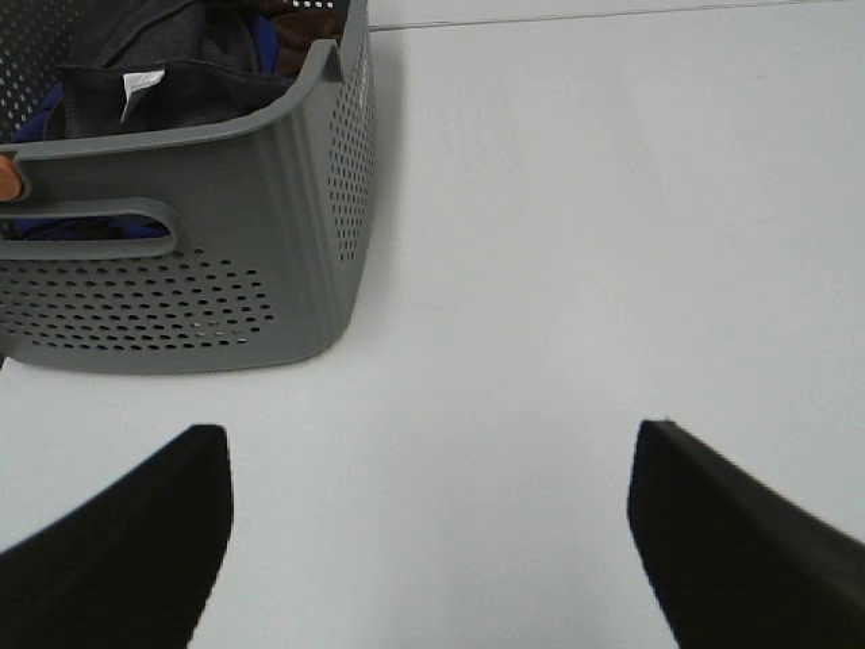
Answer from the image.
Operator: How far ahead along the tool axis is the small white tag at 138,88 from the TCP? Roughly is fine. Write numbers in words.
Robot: thirty-three centimetres
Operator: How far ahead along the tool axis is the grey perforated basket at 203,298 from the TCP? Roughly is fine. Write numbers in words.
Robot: twenty-four centimetres
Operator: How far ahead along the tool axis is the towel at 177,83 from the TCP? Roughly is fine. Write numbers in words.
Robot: thirty-five centimetres
